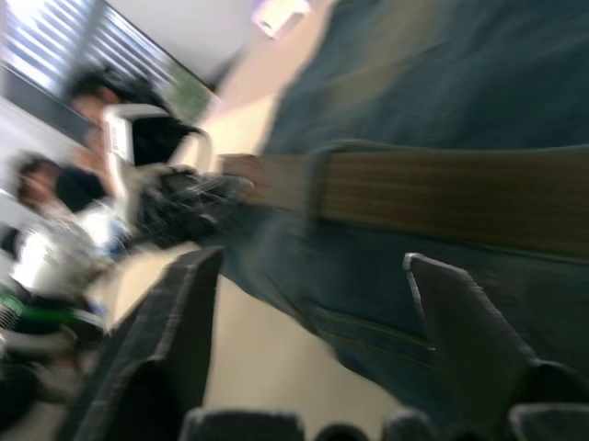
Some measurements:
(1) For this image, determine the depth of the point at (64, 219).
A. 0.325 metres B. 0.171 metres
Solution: A
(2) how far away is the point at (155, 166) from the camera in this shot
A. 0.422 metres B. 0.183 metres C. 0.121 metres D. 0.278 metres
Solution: D
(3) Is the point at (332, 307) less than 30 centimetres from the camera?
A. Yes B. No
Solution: A
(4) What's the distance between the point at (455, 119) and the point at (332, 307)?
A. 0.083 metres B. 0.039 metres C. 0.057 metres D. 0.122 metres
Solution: D
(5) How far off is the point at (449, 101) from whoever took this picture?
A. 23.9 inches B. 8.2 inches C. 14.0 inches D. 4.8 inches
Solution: B
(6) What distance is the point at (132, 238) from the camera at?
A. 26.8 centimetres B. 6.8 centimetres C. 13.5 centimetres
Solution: A
